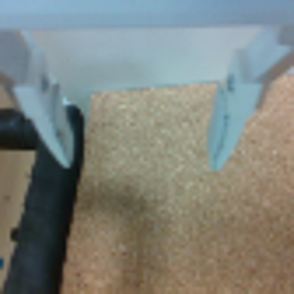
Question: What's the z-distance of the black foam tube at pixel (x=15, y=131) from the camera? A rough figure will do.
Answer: 10 in

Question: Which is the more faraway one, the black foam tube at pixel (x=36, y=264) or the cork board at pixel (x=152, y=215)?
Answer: the cork board

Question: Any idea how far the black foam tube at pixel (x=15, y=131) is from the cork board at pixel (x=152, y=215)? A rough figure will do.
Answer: 7 in

